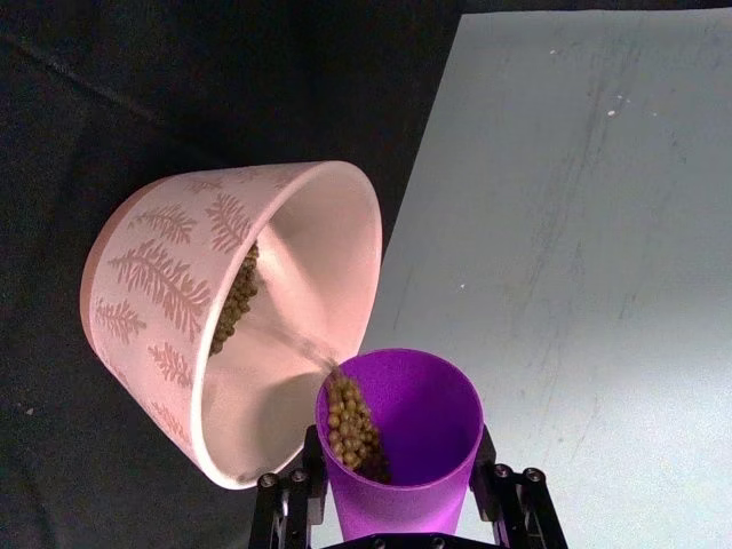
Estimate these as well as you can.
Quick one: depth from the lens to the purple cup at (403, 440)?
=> That's 169 millimeters.
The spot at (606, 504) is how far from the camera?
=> 634 millimeters from the camera.
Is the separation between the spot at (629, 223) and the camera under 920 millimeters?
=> Yes
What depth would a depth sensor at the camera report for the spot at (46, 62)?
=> Roughly 140 millimeters from the viewpoint.
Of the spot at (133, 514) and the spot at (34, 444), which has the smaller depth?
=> Should be the spot at (34, 444).
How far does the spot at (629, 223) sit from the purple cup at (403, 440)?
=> Around 638 millimeters, point to point.
